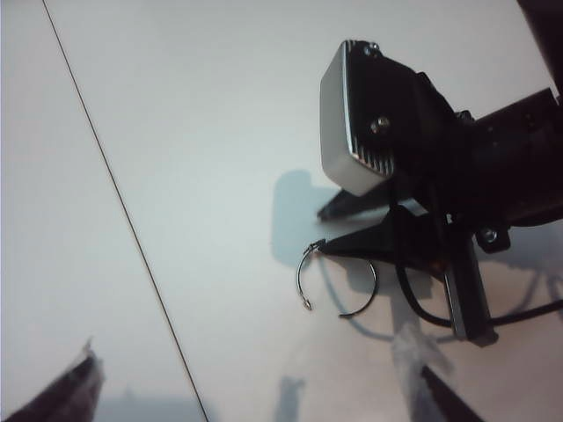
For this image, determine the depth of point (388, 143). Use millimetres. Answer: 167mm
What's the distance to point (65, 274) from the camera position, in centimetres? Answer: 26.2cm
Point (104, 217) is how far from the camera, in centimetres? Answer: 28.3cm
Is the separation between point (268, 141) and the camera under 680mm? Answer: yes
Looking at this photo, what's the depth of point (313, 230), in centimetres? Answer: 28.7cm
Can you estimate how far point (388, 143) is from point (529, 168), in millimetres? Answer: 62mm
